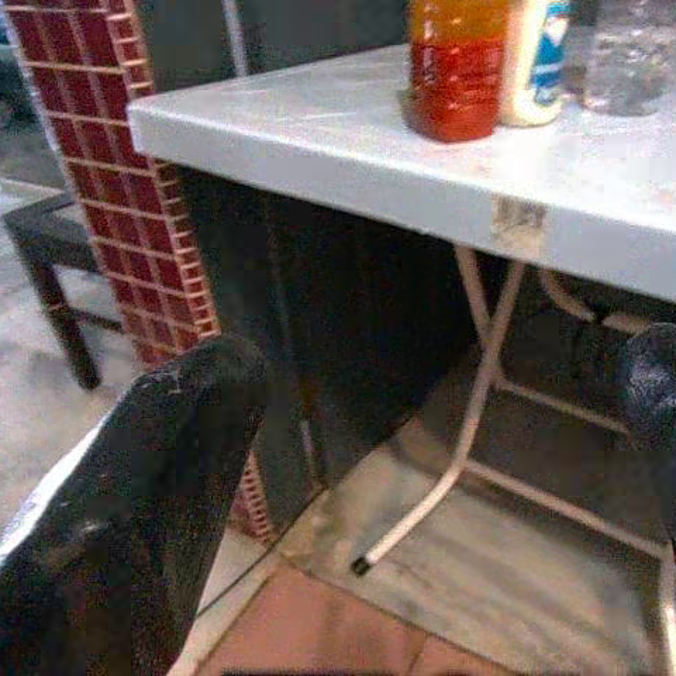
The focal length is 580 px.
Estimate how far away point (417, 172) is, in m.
0.358
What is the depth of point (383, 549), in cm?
89.1
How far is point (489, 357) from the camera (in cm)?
84.4
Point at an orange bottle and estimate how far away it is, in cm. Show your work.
Pixel: (455, 34)
Opposite edges: (411, 71), (500, 71)
Size in the image = 500 - 411 = 89 px
Real size ~ 5.9 cm
Distance = focal length * real size / size in the image = 580 * 5.9 / 89 = 38.4 cm
